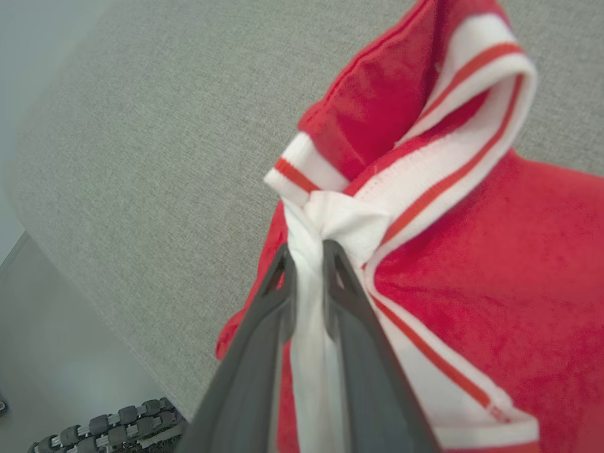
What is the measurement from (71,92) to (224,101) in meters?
0.203

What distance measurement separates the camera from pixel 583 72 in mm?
152

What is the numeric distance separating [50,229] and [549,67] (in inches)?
15.01

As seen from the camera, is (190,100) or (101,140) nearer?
(190,100)

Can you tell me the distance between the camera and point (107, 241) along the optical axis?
23.2 cm

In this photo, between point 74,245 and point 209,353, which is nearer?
point 209,353

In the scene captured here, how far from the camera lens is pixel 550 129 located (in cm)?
14.8

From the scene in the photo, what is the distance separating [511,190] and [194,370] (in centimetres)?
19.7

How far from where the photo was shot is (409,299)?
0.140 m

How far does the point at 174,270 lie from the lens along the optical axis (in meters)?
0.202

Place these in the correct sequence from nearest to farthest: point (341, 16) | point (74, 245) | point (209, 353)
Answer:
point (209, 353) → point (341, 16) → point (74, 245)

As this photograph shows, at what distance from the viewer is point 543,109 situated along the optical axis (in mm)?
152

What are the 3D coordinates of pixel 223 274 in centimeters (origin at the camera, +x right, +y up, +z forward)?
(-4.8, -2.9, 18.8)

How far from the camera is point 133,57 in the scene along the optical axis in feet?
0.921

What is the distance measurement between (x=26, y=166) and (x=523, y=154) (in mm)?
418

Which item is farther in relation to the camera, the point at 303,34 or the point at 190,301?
the point at 303,34

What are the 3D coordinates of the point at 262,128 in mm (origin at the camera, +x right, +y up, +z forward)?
(-26, 64, 203)

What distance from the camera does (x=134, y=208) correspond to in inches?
8.93

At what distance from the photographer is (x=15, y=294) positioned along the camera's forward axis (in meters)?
0.762

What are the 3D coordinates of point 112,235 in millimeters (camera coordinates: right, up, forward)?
(-143, -7, 231)

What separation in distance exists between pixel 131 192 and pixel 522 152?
250mm

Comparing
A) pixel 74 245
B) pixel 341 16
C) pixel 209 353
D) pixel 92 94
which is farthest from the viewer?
pixel 92 94

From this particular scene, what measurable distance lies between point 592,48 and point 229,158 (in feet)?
0.693
